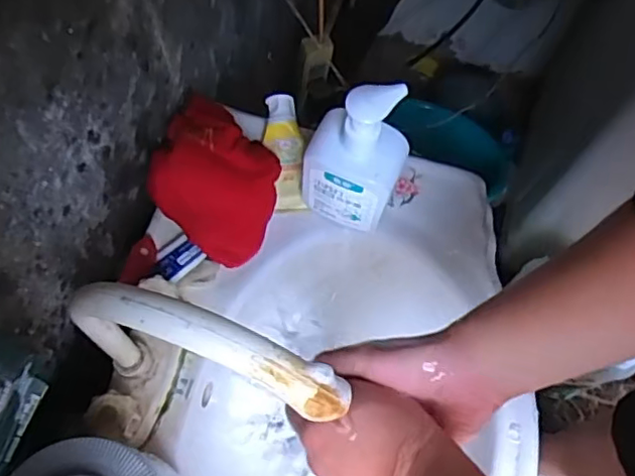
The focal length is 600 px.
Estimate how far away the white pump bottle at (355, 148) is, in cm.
53.6
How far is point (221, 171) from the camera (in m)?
0.550
